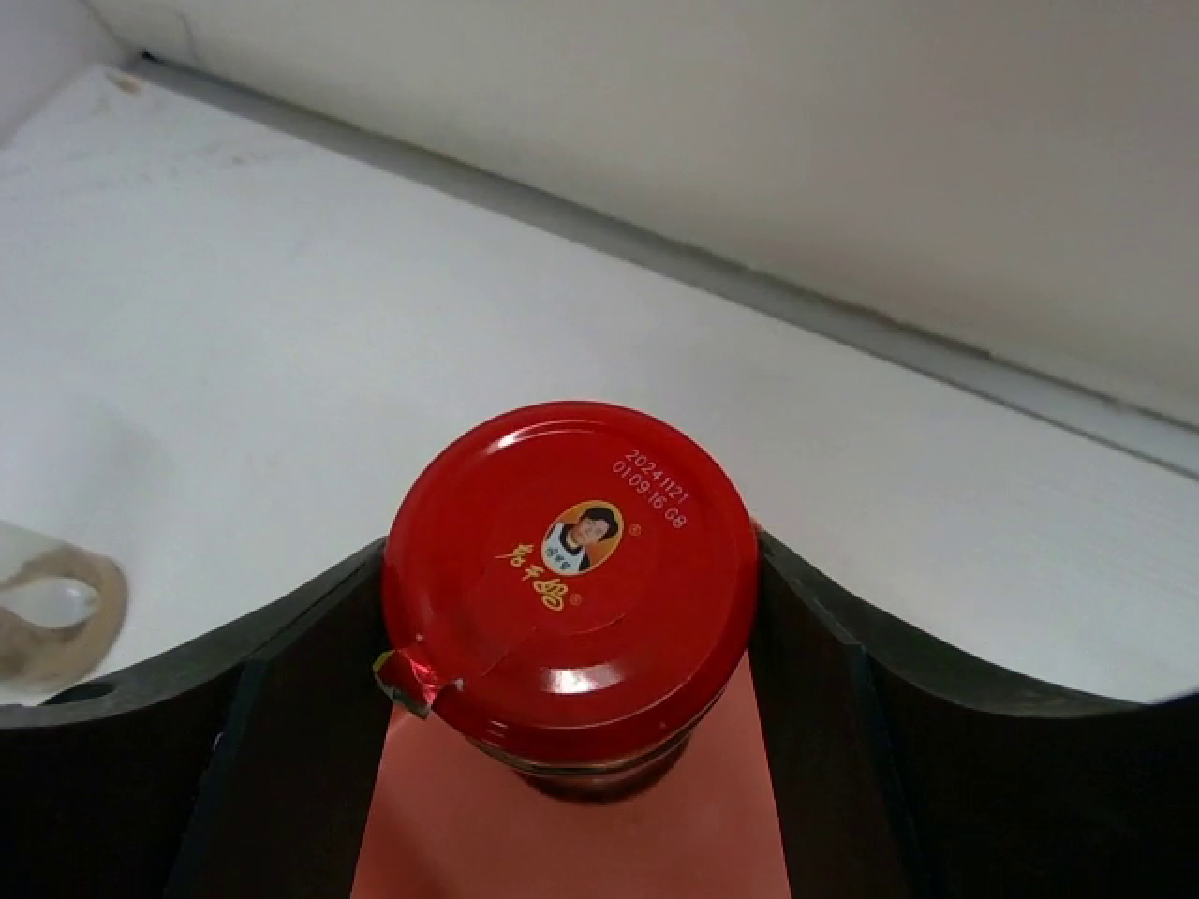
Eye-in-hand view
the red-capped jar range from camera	121mm
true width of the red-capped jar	63mm
